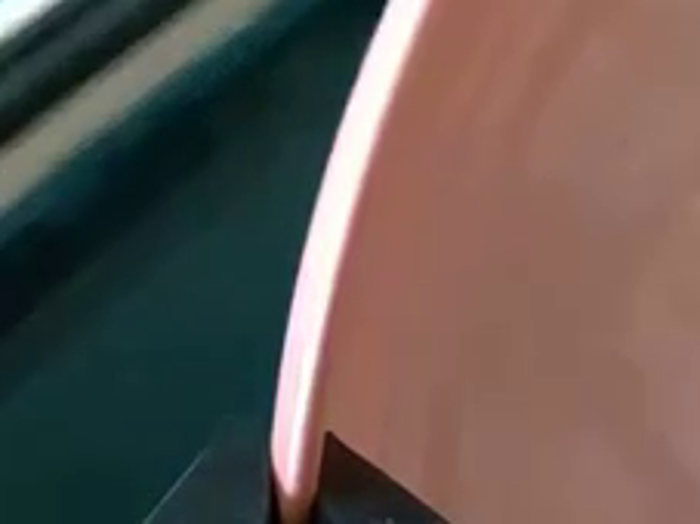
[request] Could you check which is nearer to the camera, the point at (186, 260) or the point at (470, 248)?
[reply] The point at (470, 248).
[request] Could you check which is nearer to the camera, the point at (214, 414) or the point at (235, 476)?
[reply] The point at (235, 476).
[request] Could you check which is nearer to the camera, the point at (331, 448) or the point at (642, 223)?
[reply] The point at (331, 448).
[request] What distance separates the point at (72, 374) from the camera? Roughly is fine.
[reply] 25 centimeters.
